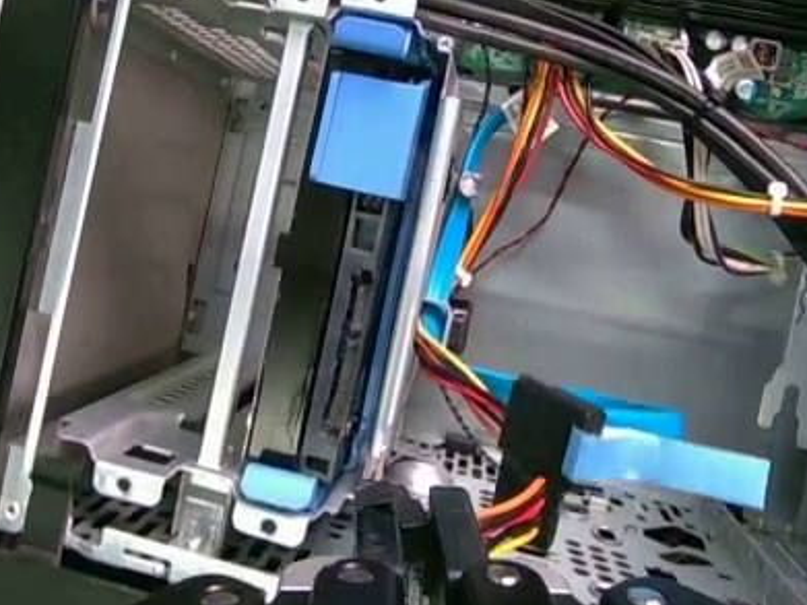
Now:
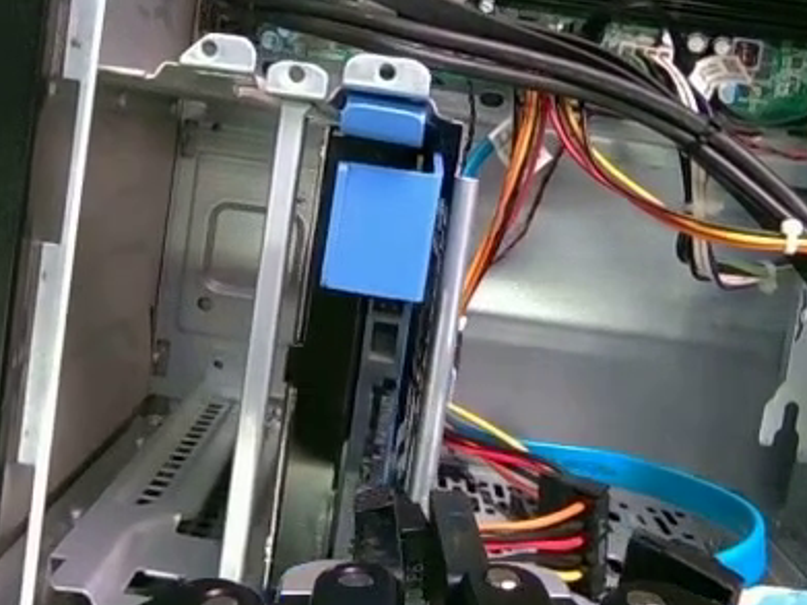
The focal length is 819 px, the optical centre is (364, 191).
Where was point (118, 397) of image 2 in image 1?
[149, 331]
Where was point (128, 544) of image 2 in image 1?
[134, 425]
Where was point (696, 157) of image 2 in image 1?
[698, 133]
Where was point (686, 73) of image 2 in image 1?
[700, 66]
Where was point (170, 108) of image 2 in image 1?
[221, 81]
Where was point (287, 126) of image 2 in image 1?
[293, 42]
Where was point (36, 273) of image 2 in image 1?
[68, 148]
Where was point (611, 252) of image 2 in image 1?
[630, 246]
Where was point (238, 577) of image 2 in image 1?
[219, 443]
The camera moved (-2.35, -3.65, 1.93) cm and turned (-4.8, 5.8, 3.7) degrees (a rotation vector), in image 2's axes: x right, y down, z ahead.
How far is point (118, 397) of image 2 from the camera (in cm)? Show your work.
Match in image 1: (149, 331)
Lens distortion: small
With the camera's turn undone = (149, 331) rotated by (4.8, -5.8, -3.7) degrees = (68, 281)
Shift in y = 281 - 397 = -116 px
Pixels from centre = 281 - 191 = 90 px
Depth = (focal length * move down - pixels from centre * move ahead) / shift = (819 * (-3.65) - 90 * 1.93) / (-116) = (-2989.35 - 173.7) / (-116) = -3163.05 / (-116) = 27.3 cm
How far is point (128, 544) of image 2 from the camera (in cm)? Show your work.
Match in image 1: (134, 425)
Lens distortion: small
With the camera's turn undone = (134, 425) rotated by (4.8, -5.8, -3.7) degrees = (61, 376)
Shift in y = 376 - 544 = -168 px
Pixels from centre = 376 - 191 = 185 px
Depth = (focal length * move down - pixels from centre * move ahead) / shift = (819 * (-3.65) - 185 * 1.93) / (-168) = (-2989.35 - 357.05) / (-168) = -3346.4 / (-168) = 19.9 cm
